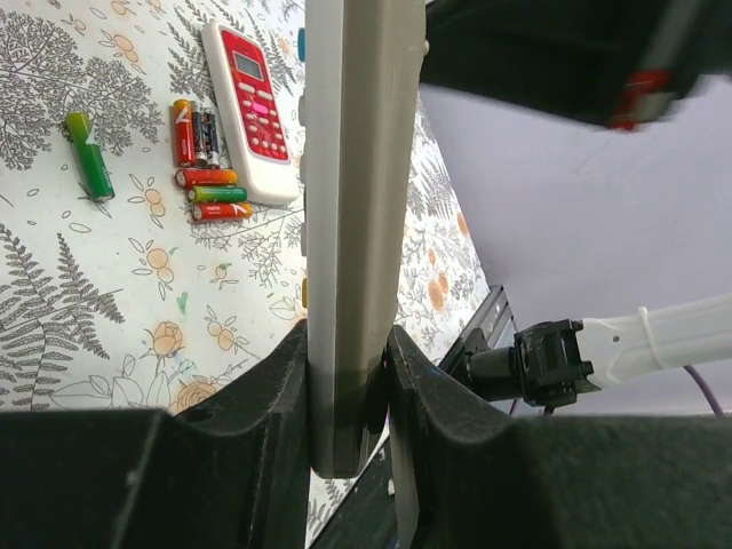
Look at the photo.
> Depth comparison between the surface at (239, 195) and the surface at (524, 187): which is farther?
the surface at (524, 187)
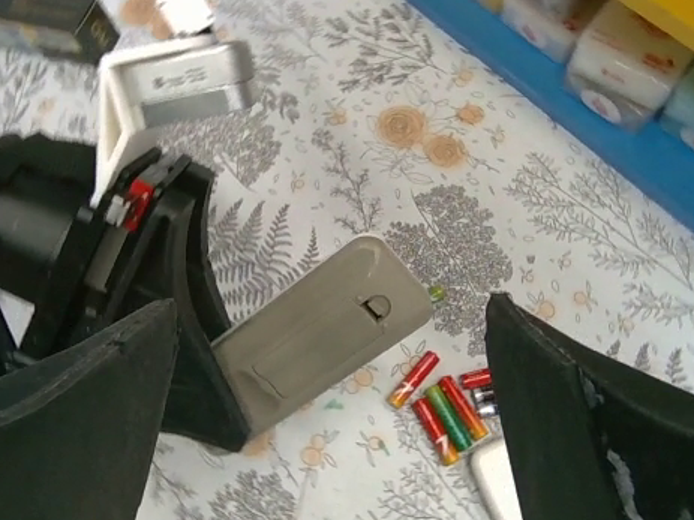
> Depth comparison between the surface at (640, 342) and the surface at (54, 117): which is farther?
the surface at (54, 117)
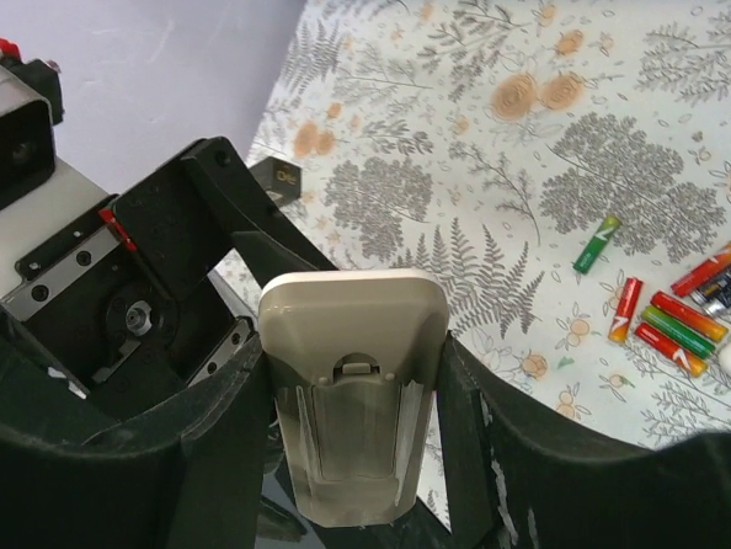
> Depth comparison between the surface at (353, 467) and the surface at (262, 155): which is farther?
the surface at (262, 155)
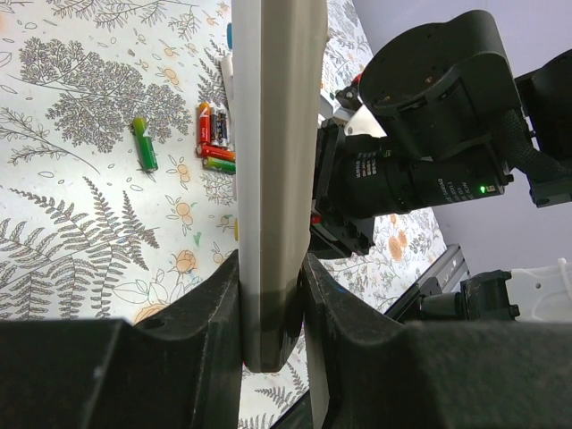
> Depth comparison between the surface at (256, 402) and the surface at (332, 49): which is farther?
the surface at (332, 49)
